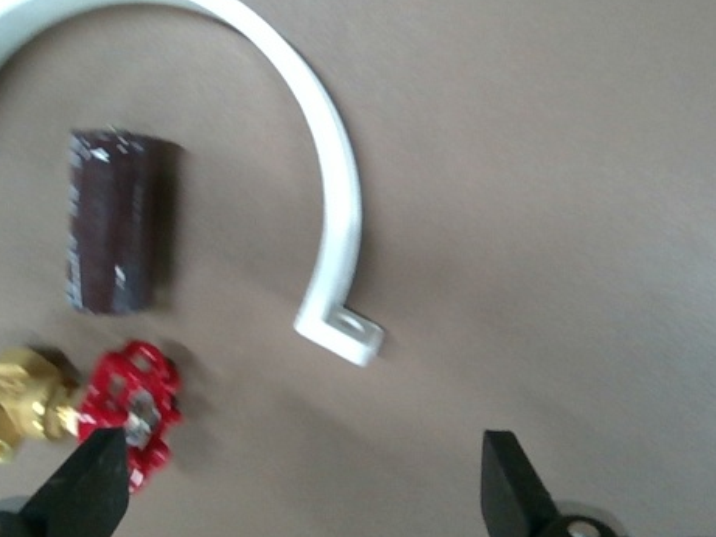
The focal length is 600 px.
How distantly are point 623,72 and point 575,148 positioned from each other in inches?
1.14

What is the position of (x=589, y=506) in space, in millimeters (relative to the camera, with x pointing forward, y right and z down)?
(230, 86, 88)

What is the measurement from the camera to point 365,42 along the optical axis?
0.668 ft

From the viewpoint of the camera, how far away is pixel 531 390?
22.3cm

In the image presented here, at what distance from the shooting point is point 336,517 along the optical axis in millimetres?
241

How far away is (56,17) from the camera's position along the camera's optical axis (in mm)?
208

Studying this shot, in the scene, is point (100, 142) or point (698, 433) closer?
point (100, 142)

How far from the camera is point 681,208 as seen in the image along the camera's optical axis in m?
0.206

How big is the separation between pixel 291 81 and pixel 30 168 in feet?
0.371

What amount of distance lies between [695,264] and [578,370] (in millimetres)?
54

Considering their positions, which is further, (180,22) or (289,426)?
(289,426)

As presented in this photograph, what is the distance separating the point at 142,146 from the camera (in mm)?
201

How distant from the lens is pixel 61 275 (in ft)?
0.760

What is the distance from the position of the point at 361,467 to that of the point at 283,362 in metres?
0.051

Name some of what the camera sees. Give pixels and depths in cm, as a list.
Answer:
- dark electrolytic capacitor [118, 222]: 20.0 cm

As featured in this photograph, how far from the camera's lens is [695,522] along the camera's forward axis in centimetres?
22.8

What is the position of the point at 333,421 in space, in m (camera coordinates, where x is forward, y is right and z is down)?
(0.233, -0.010, 0.058)
